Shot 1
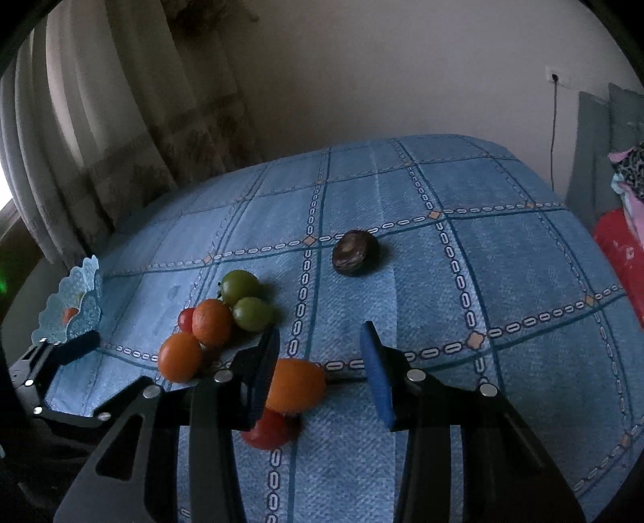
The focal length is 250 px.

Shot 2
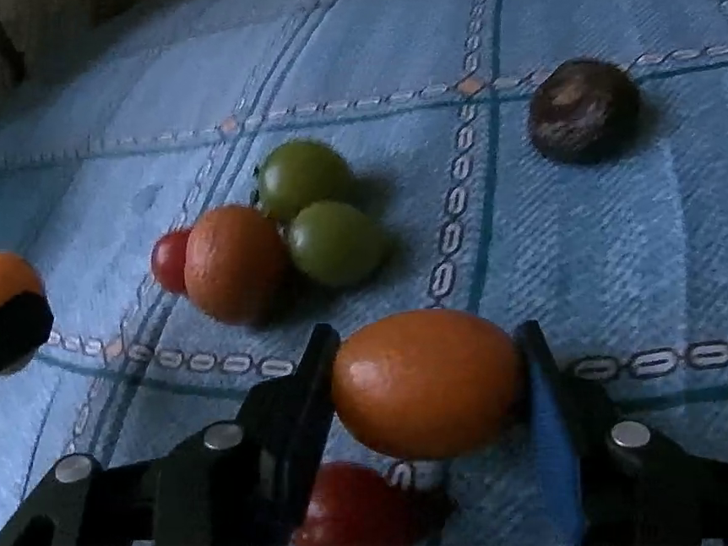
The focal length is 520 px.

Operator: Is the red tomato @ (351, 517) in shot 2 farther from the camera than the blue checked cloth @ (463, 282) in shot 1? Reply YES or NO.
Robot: NO
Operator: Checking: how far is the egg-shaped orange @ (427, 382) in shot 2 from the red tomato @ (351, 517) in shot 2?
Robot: around 0.038 meters
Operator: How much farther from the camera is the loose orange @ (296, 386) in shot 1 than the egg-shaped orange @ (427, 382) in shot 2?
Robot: 0.027 meters
